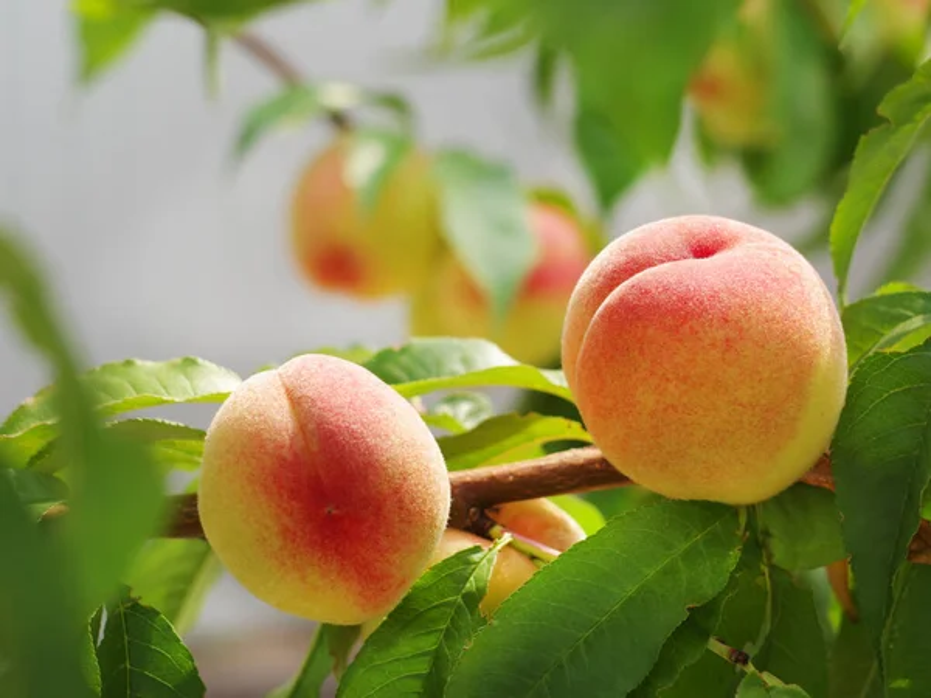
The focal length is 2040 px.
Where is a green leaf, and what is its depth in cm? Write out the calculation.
Pixel: (460, 368)
Opposite edges: (366, 362), (565, 379)
Size in the image = √((565 - 366)² + (379 - 362)²) = 200 px
Real size ≈ 5.4 cm
Depth = focal length × real size / size in the image = 2040 × 5.4 / 200 = 55.1 cm
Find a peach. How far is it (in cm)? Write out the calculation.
Pixel: (706, 359)
Opposite edges: (613, 244), (796, 476)
Size in the image = √((796 - 613)² + (476 - 244)²) = 295 px
Real size ≈ 6.9 cm
Depth = focal length × real size / size in the image = 2040 × 6.9 / 295 = 47.7 cm
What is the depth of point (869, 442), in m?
0.47
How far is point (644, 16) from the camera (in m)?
0.30
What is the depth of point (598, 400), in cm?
47.6
